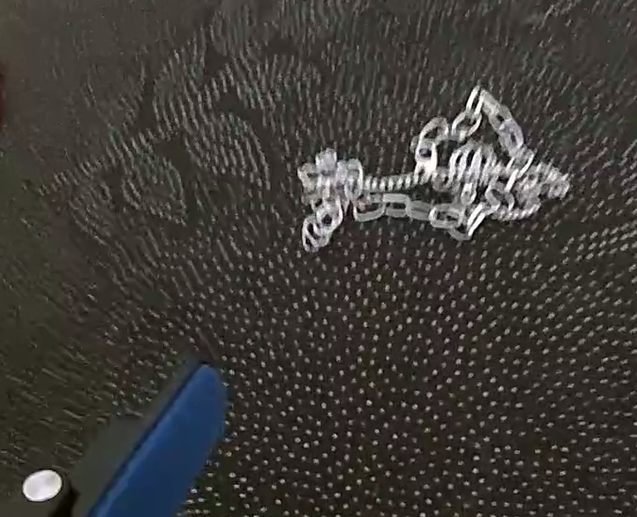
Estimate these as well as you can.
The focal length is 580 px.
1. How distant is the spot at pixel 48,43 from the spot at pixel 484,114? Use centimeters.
Around 17.0 cm, point to point.
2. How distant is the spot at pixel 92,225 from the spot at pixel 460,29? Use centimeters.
Around 12.5 cm, point to point.
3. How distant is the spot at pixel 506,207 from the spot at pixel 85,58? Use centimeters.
Around 15.6 cm, point to point.
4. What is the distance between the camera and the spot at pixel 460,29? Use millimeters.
Its depth is about 157 mm.
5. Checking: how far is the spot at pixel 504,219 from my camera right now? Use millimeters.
About 138 mm.
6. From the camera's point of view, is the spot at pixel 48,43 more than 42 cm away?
No
